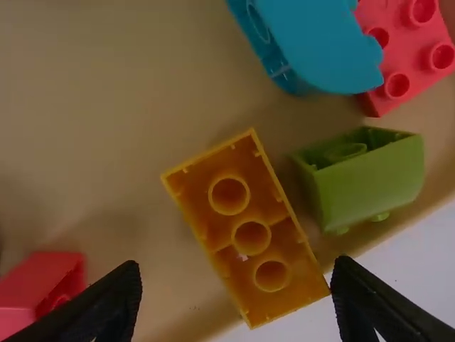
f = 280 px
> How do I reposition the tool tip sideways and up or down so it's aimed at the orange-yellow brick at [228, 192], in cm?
Left 0.2 centimeters, up 2.6 centimeters
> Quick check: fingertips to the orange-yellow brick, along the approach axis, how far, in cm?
Approx. 1.1 centimeters
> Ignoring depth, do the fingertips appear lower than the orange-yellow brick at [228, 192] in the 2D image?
Yes
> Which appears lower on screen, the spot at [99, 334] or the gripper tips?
The spot at [99, 334]
